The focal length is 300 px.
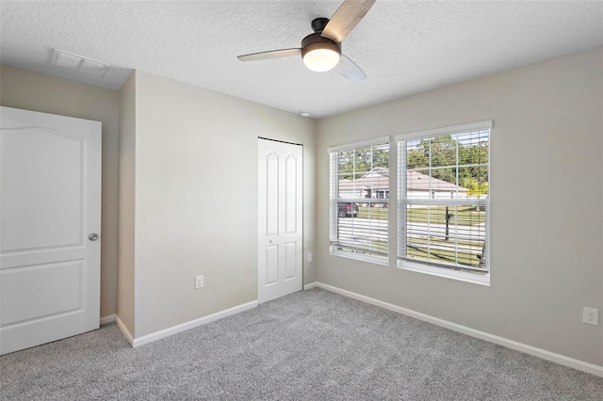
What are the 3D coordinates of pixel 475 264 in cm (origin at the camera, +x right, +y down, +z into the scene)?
(169, 63, 288)

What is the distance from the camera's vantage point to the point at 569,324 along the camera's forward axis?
234 cm

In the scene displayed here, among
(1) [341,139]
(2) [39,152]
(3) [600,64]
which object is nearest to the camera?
(3) [600,64]

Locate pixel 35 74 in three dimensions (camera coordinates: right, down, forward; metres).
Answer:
(-2.43, -1.15, 2.71)

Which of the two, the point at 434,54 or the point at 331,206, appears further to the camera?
the point at 331,206

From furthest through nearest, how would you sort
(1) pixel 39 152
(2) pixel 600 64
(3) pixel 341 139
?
(3) pixel 341 139, (1) pixel 39 152, (2) pixel 600 64

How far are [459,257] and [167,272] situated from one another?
289cm

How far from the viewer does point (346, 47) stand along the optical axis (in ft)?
7.46

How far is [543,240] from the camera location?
2.45 m

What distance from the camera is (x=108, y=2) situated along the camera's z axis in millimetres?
1744

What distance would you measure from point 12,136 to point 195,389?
2.57 metres

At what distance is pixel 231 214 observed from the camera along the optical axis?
11.0 feet

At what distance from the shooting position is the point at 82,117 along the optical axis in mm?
2975

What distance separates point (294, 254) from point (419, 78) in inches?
103

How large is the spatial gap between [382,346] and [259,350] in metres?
1.08

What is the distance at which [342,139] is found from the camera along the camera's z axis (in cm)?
401

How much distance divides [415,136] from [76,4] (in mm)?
3019

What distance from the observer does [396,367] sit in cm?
232

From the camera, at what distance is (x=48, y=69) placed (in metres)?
2.64

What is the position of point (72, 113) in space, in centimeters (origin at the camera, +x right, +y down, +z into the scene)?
(-225, -85, 291)

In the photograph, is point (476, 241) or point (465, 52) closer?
point (465, 52)

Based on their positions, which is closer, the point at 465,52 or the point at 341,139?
the point at 465,52

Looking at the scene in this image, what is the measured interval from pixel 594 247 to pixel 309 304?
2699 millimetres
